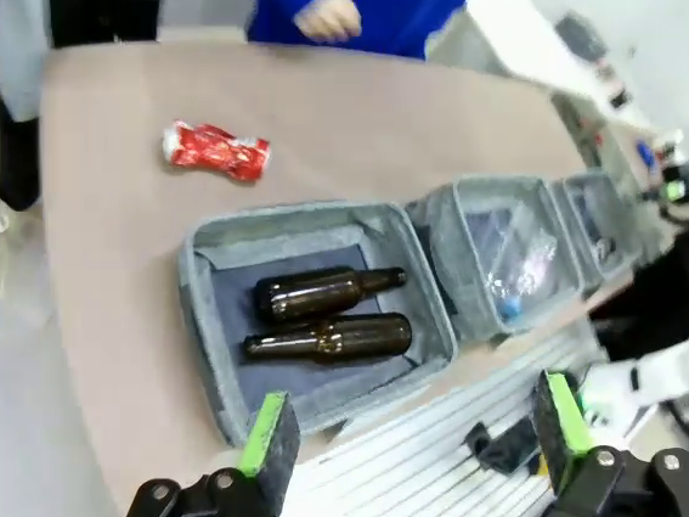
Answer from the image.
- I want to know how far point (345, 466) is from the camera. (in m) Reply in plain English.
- The distance from the camera to point (345, 466) is 0.597 m.
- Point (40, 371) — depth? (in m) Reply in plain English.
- From the lens, point (40, 371) is about 1.055 m away.
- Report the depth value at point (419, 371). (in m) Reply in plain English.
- As far as I can tell, point (419, 371) is 0.486 m from the camera.
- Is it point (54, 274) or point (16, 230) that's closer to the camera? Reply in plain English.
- Of the two, point (54, 274) and point (16, 230), the one nearest the camera is point (54, 274).
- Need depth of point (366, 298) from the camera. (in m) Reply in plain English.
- The camera sees point (366, 298) at a depth of 0.516 m.
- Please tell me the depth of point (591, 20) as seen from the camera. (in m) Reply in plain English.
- Seen from the camera, point (591, 20) lies at a depth of 2.673 m.
